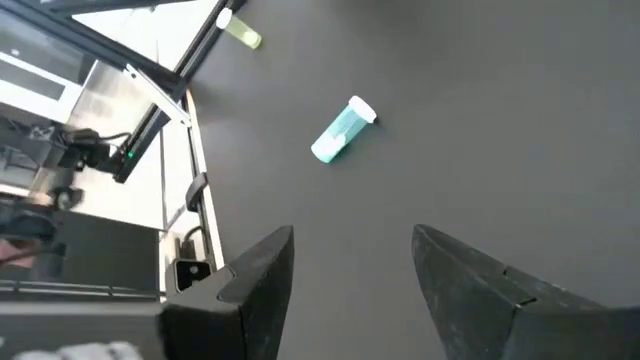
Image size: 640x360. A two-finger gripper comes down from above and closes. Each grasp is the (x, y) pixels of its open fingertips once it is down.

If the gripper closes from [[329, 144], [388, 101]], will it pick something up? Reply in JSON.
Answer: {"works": false, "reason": "finger_hits_object"}

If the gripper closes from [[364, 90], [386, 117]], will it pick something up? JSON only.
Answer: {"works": false, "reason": "slips"}

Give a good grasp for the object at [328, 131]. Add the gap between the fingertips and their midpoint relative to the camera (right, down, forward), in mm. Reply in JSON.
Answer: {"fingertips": [[325, 175], [363, 90]], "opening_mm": 87, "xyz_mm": [21, -46, 302]}

